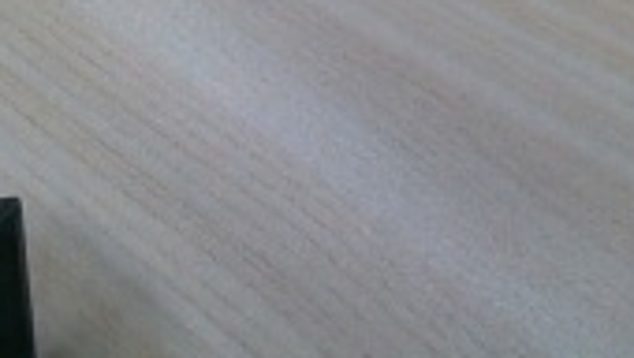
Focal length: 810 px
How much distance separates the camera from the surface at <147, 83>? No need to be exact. About 0.12 metres from the camera.
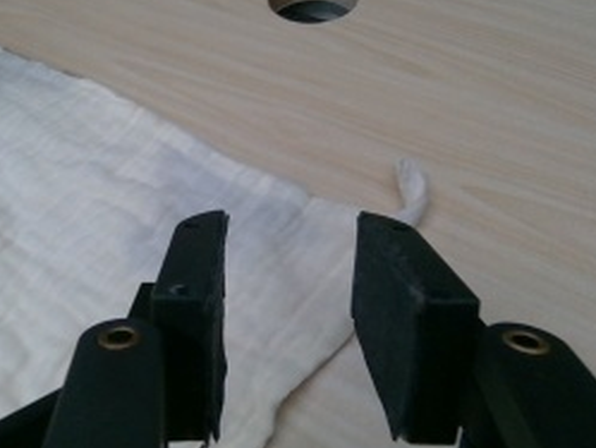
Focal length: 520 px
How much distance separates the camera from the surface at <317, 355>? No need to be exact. About 0.17 metres from the camera.
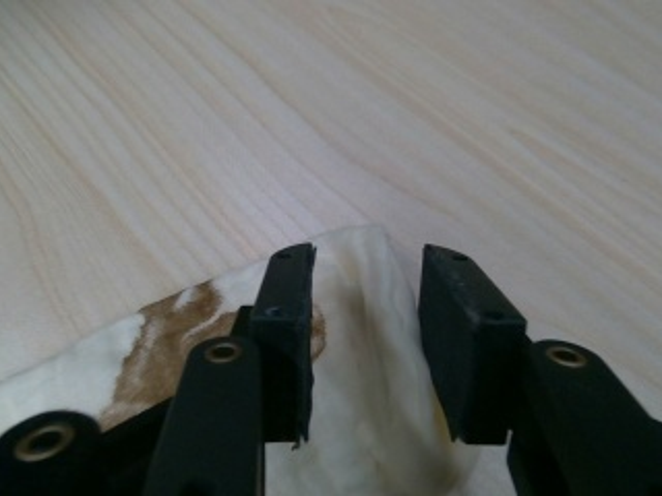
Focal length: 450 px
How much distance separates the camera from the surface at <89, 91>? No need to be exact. About 0.18 metres from the camera.
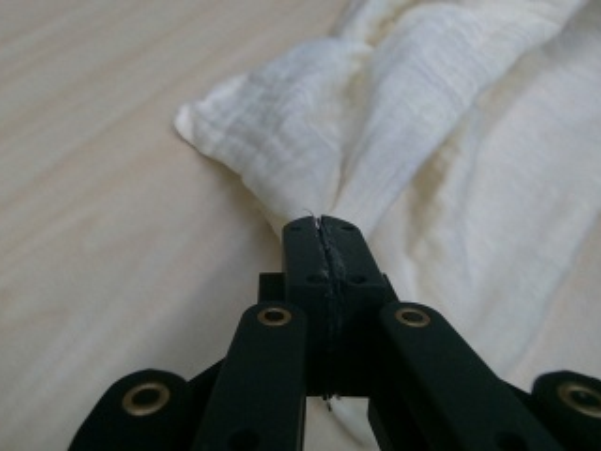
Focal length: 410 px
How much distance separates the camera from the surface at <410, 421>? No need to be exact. About 0.06 metres from the camera.
